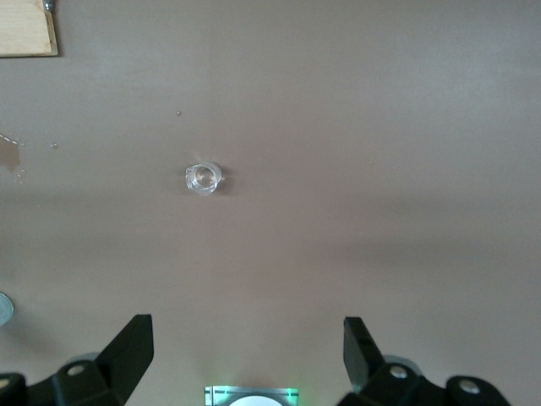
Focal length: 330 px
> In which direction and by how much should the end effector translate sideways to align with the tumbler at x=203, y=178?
For the tumbler at x=203, y=178: 0.103 m left.
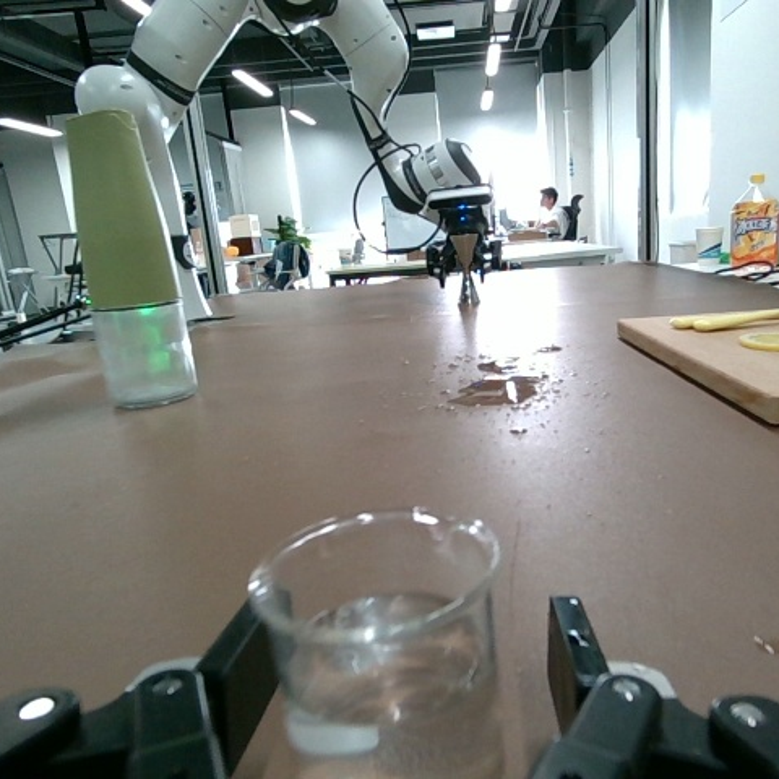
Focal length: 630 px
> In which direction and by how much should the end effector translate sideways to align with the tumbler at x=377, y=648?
For the tumbler at x=377, y=648: 0.011 m left.
